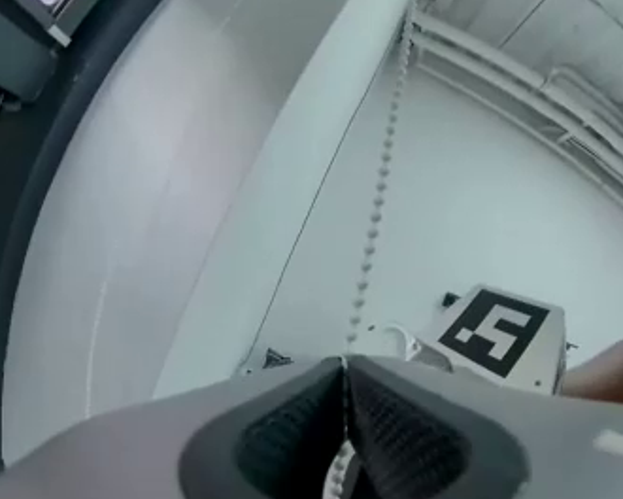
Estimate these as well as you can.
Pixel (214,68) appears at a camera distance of 27 cm.
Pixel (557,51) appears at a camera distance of 125 cm.
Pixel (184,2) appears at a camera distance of 27 cm.
